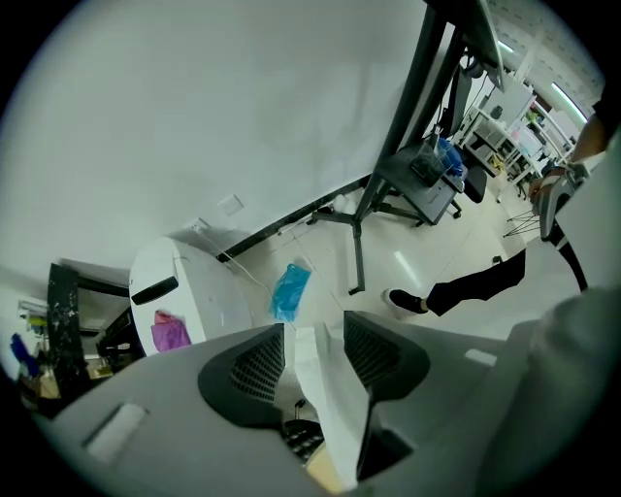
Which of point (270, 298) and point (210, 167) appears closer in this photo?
point (210, 167)

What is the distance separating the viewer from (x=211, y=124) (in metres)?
0.291

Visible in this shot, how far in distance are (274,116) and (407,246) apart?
1066 mm

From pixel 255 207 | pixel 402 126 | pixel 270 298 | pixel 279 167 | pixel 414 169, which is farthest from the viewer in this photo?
pixel 270 298

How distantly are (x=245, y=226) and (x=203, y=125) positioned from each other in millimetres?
531

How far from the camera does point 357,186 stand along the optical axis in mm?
1080

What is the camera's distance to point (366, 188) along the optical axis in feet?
2.043

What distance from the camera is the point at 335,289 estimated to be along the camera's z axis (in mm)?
849

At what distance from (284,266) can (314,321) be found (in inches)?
14.90

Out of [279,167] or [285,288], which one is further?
[285,288]

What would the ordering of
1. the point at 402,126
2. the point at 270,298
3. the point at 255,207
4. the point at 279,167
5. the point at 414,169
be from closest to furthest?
the point at 402,126 → the point at 414,169 → the point at 279,167 → the point at 255,207 → the point at 270,298

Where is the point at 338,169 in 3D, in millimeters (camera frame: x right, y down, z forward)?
(144, -438, 788)

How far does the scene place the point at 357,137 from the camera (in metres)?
0.641

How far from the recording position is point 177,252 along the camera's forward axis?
0.403 meters

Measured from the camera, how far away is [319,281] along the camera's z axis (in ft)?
2.848

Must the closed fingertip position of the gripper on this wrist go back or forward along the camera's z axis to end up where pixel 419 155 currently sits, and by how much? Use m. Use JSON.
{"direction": "forward", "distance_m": 0.229}

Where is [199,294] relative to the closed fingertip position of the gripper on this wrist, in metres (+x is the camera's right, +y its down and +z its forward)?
(-0.388, 0.113, 0.293)

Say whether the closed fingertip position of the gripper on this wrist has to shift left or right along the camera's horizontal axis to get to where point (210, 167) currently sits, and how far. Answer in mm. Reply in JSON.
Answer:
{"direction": "left", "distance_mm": 353}

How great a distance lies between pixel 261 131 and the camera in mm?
401

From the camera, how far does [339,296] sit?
0.835 m

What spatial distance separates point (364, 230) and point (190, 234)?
100.9 cm

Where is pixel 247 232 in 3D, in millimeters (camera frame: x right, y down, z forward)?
(-379, -72, 805)

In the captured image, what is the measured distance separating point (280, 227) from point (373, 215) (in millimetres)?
667

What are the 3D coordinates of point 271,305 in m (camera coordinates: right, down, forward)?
(-0.249, 0.359, 0.813)

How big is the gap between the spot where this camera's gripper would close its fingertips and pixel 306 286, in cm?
77.4

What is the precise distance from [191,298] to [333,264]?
74.0 cm
